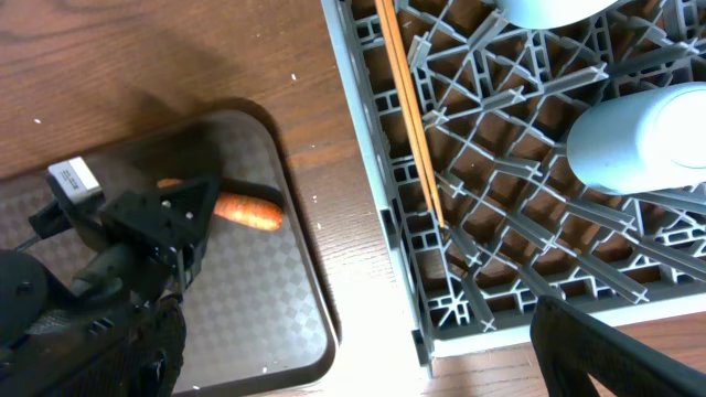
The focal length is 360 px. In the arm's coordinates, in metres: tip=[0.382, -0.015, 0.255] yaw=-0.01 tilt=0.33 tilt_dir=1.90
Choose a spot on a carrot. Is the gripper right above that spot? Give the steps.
Carrot: at (250, 211)
Where the gripper would land: (376, 218)
Gap right in the picture: about -0.125 m
Gap up in the picture: about -0.011 m
Picture right, in the arm's axes = (cos(yaw), sin(yaw)) = (cos(-0.01), sin(-0.01)) = (1.000, -0.010)
Picture up, in the arm's axes = (-sin(yaw), cos(yaw)) = (0.010, 1.000)
Move = gap right * picture right + gap up * picture up = -0.125 * (1.000, -0.010) + (-0.011) * (0.010, 1.000) = (-0.125, -0.010) m
Goal = tip + move = (0.382, -0.015) + (-0.125, -0.010) = (0.257, -0.025) m
Distance to move = sqrt((-0.125)^2 + (-0.010)^2) = 0.125 m
Lined up (within 0.02 m)? 0.125 >= 0.02, so no
